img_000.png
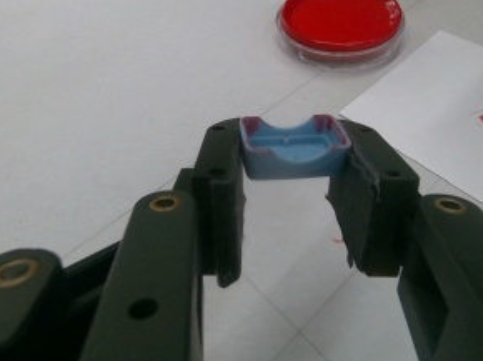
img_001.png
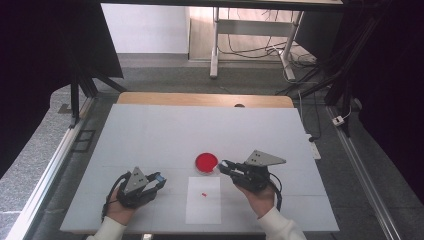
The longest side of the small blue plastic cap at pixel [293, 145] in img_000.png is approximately 2 centimeters.
